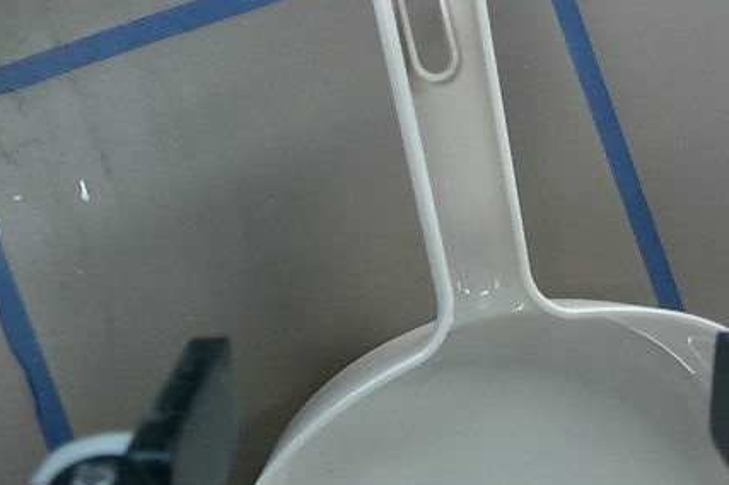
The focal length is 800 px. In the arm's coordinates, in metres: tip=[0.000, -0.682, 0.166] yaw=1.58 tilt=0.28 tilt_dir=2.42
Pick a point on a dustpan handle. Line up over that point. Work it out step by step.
Dustpan handle: at (448, 180)
Spot straight below the gripper: (378, 249)
Gap right in the image ≈ 0.027 m
Gap up in the image ≈ 0.027 m
Image right, in the arm's axes = (cos(yaw), sin(yaw)) = (cos(1.58), sin(1.58)) = (-0.009, 1.000)
Image up, in the arm's axes = (-sin(yaw), cos(yaw)) = (-1.000, -0.009)
Move = gap right × image right + gap up × image up = 0.027 × (-0.009, 1.000) + 0.027 × (-1.000, -0.009) = (-0.027, 0.027) m
Goal = tip + move = (0.000, -0.682) + (-0.027, 0.027) = (-0.027, -0.655) m
Distance to move = √((-0.027)² + 0.027²) = 0.038 m
Lined up before the move (within 0.02 m)? 0.038 ≥ 0.02, so no
